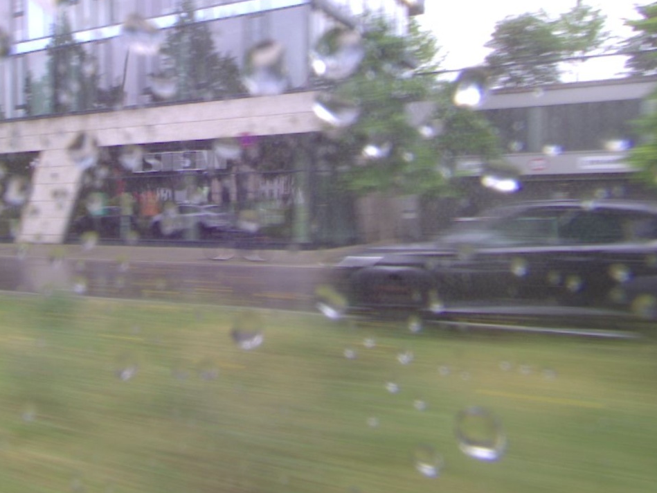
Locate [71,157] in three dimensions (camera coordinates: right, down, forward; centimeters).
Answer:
(-925, -308, 2331)

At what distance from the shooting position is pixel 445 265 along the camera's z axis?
25.7 feet

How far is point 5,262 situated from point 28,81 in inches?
384

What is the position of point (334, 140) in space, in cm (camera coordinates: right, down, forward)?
(12, -315, 2122)

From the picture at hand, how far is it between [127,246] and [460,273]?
16.6 metres

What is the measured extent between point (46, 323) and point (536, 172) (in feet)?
80.5

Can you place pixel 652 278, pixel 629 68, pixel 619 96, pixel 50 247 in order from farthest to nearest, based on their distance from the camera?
1. pixel 629 68
2. pixel 619 96
3. pixel 50 247
4. pixel 652 278

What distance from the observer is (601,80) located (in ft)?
90.2

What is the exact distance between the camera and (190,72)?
22060mm

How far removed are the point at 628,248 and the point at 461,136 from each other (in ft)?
58.5

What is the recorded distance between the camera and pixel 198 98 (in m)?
21.6

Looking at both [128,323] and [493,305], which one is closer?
[128,323]

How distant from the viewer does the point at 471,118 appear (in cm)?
2496

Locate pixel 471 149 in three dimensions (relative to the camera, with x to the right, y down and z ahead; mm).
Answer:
(4842, -3280, 25013)

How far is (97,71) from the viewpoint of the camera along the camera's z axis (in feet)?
75.4

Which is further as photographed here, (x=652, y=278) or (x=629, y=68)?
(x=629, y=68)

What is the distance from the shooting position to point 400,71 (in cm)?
2010

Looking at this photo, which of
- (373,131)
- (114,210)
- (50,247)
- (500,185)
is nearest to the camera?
(373,131)

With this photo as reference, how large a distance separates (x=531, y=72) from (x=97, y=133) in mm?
18718

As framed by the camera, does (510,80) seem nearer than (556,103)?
No

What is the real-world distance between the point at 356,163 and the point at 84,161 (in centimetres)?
953

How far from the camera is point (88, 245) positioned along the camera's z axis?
23.0m

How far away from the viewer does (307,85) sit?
20.2 metres
